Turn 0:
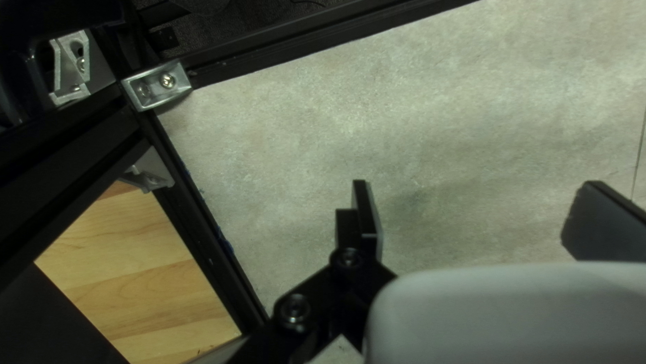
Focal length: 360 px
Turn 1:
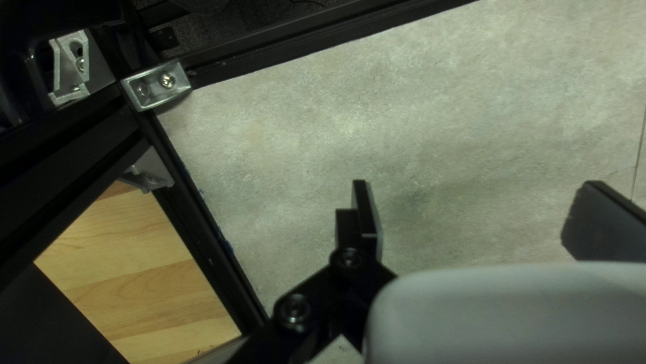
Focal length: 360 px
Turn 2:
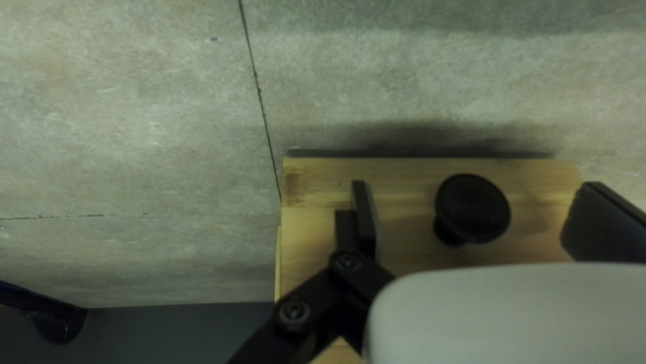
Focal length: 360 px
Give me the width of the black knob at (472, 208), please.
3.3cm.
